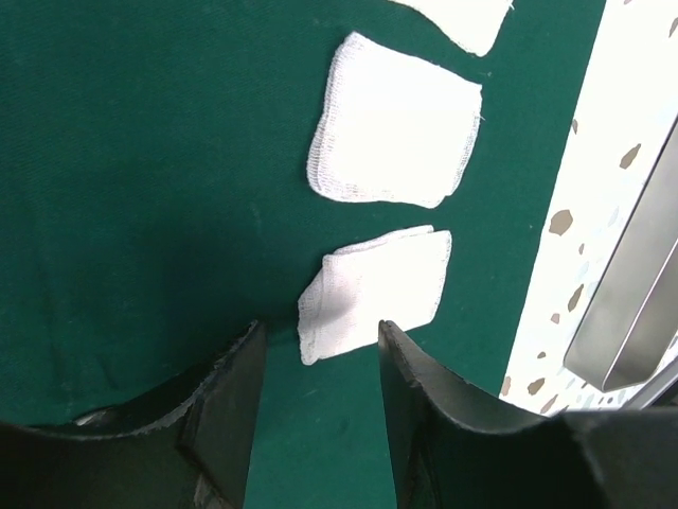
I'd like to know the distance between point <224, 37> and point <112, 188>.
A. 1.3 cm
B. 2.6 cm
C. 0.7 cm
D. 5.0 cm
D
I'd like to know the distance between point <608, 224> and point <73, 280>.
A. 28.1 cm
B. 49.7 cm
A
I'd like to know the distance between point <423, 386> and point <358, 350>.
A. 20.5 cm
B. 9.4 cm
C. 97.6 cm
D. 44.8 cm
B
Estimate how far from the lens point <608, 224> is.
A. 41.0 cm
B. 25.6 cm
B
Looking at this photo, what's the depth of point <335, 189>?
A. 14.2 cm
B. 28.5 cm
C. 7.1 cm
A
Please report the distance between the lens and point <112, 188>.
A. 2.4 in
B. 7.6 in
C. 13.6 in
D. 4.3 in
D
